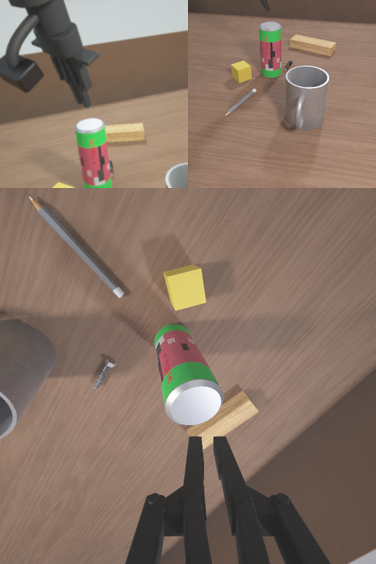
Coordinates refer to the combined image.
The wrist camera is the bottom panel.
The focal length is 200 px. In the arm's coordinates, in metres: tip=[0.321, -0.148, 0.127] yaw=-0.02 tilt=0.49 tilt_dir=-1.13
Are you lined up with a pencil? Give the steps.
Pencil: at (77, 247)
Spot straight below the gripper: (192, 400)
Gap right in the image ≈ -0.088 m
Gap up in the image ≈ 0.109 m
Image right, in the arm's axes = (cos(yaw), sin(yaw)) = (cos(-0.02), sin(-0.02)) = (1.000, -0.020)
Image up, in the arm's axes = (-sin(yaw), cos(yaw)) = (0.020, 1.000)
Move = gap right × image right + gap up × image up = -0.088 × (1.000, -0.020) + 0.109 × (0.020, 1.000) = (-0.086, 0.111) m
Goal = tip + move = (0.321, -0.148) + (-0.086, 0.111) = (0.235, -0.037) m
Length of the move = √((-0.086)² + 0.111²) = 0.140 m
Lined up (within 0.02 m)? 0.140 ≥ 0.02, so no
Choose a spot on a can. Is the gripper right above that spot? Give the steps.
Can: at (186, 377)
Spot straight below the gripper: (192, 400)
Gap right in the image ≈ -0.003 m
Gap up in the image ≈ 0.017 m
Image right, in the arm's axes = (cos(yaw), sin(yaw)) = (cos(-0.02), sin(-0.02)) = (1.000, -0.020)
Image up, in the arm's axes = (-sin(yaw), cos(yaw)) = (0.020, 1.000)
Move = gap right × image right + gap up × image up = -0.003 × (1.000, -0.020) + 0.017 × (0.020, 1.000) = (-0.003, 0.017) m
Goal = tip + move = (0.321, -0.148) + (-0.003, 0.017) = (0.318, -0.131) m
Length of the move = √((-0.003)² + 0.017²) = 0.017 m
Lined up (within 0.02 m)? 0.017 < 0.02, so yes
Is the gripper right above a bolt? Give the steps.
Bolt: at (104, 372)
Spot straight below the gripper: (192, 400)
Gap right in the image ≈ -0.095 m
Gap up in the image ≈ -0.041 m (measured in the arm's xy plane; from this camera angle, the point appears above the landing spot)
Image right, in the arm's axes = (cos(yaw), sin(yaw)) = (cos(-0.02), sin(-0.02)) = (1.000, -0.020)
Image up, in the arm's axes = (-sin(yaw), cos(yaw)) = (0.020, 1.000)
Move = gap right × image right + gap up × image up = -0.095 × (1.000, -0.020) + (-0.041) × (0.020, 1.000) = (-0.096, -0.039) m
Goal = tip + move = (0.321, -0.148) + (-0.096, -0.039) = (0.225, -0.187) m
Length of the move = √((-0.096)² + (-0.039)²) = 0.104 m
Lined up (within 0.02 m)? 0.104 ≥ 0.02, so no
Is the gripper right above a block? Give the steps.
Block: at (185, 286)
Spot straight below the gripper: (192, 400)
Gap right in the image ≈ 0.016 m (measured in the arm's xy plane; from this camera angle, the point appears left of the landing spot)
Gap up in the image ≈ 0.071 m
Image right, in the arm's axes = (cos(yaw), sin(yaw)) = (cos(-0.02), sin(-0.02)) = (1.000, -0.020)
Image up, in the arm's axes = (-sin(yaw), cos(yaw)) = (0.020, 1.000)
Move = gap right × image right + gap up × image up = 0.016 × (1.000, -0.020) + 0.071 × (0.020, 1.000) = (0.017, 0.071) m
Goal = tip + move = (0.321, -0.148) + (0.017, 0.071) = (0.338, -0.077) m
Length of the move = √(0.017² + 0.071²) = 0.073 m
Lined up (within 0.02 m)? 0.073 ≥ 0.02, so no
